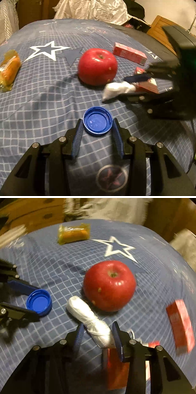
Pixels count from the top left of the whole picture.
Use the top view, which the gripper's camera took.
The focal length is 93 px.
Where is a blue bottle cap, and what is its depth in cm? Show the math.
Pixel: (97, 120)
Edge pixels: (94, 106), (101, 135)
Apparent span = sqrt((101 - 94)^2 + (135 - 106)^2) = 30 px
Physical span ≈ 4.0 cm
Depth = focal length * physical span / apparent span = 93 * 4.0 / 30 = 12.4 cm
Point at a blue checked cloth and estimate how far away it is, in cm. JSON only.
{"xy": [44, 97], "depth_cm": 12.9}
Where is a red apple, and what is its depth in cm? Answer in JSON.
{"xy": [97, 66], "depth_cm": 14.9}
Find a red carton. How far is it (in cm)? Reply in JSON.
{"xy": [129, 53], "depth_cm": 28.5}
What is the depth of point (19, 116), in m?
0.098
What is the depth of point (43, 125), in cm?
10.7
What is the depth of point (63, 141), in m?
0.072
